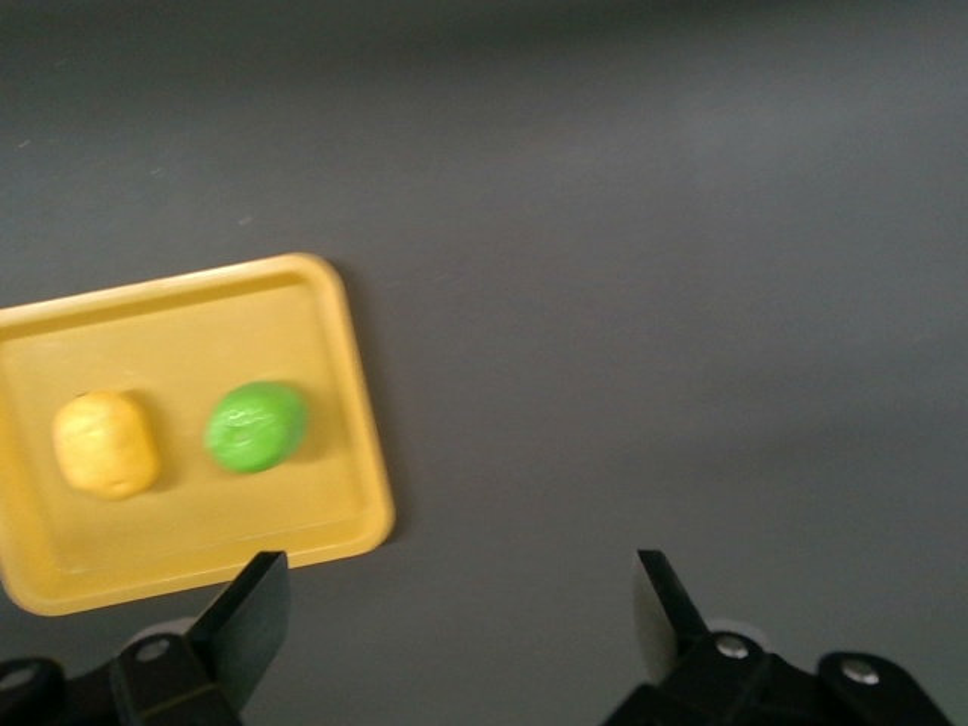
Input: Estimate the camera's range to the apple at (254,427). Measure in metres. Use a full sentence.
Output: Looking through the camera, the apple at (254,427) is about 0.459 metres away.
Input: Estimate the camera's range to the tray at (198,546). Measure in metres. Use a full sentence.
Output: Looking through the camera, the tray at (198,546) is about 0.526 metres away.
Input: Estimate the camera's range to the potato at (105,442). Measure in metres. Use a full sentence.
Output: Looking through the camera, the potato at (105,442) is about 0.467 metres away.
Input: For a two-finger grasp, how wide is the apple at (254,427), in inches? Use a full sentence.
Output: In reality, the apple at (254,427) is 3.0 inches wide.
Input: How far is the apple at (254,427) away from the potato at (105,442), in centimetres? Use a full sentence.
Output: In the real scene, the apple at (254,427) and the potato at (105,442) are separated by 12.6 centimetres, point to point.
